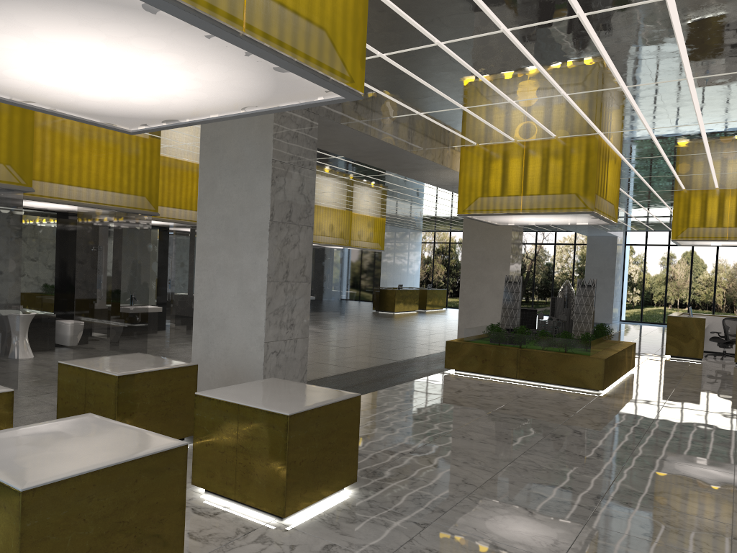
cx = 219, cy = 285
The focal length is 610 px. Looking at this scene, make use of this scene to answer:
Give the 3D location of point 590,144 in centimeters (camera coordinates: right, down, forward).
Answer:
(843, -321, 1393)

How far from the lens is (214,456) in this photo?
6763 millimetres

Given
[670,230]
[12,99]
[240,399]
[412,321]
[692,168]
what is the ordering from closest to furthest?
[12,99] < [240,399] < [692,168] < [412,321] < [670,230]

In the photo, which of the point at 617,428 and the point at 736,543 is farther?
the point at 617,428

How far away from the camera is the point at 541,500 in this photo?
7255 millimetres

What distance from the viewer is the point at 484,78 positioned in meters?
10.4

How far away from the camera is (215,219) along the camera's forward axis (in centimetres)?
1081

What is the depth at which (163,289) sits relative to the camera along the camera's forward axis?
23.3 meters

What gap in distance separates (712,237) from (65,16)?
24.7 metres

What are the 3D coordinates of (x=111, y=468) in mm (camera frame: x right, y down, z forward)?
(-780, 1308, 4404)

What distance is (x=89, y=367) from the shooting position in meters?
8.26

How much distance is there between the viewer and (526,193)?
14802 millimetres

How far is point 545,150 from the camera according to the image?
47.7ft

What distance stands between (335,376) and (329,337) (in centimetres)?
860

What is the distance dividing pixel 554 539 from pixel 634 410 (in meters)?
8.22

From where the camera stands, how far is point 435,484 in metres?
7.62

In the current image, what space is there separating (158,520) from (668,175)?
20451 millimetres

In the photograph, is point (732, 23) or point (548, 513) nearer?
point (548, 513)

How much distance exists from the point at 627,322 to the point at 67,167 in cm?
3955

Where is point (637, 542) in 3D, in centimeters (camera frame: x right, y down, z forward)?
(420, 258, 618)

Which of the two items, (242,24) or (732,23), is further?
(732,23)

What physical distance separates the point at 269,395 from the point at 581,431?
686 cm

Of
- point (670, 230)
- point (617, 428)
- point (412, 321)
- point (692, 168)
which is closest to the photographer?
point (617, 428)
